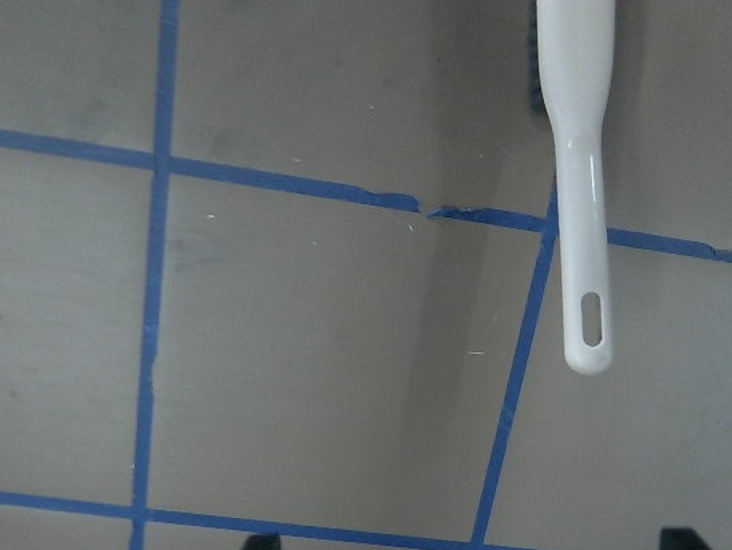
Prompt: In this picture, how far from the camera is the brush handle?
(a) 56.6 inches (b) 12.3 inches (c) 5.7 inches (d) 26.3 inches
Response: b

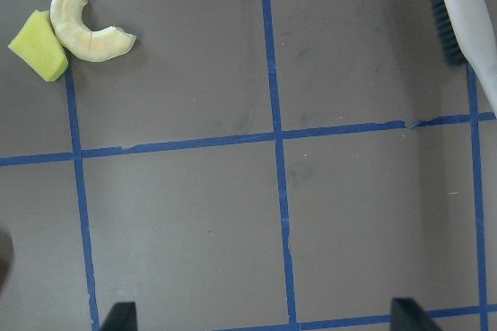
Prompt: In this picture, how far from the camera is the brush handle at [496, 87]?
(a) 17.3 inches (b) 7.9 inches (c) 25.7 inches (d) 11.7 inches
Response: a

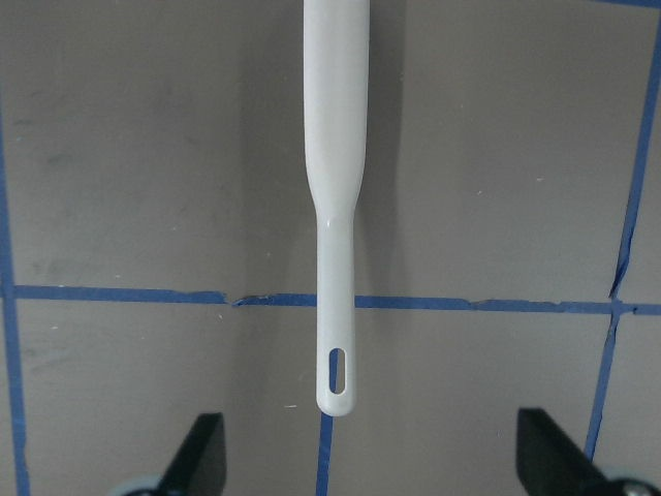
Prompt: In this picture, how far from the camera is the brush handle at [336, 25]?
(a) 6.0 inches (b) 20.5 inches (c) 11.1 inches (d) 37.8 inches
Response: c

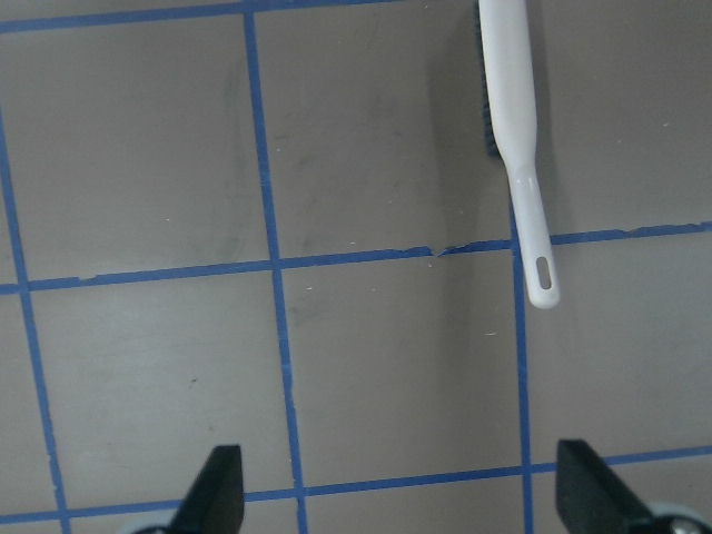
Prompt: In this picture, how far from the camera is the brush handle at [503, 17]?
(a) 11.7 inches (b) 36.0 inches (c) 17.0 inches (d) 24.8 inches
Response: c

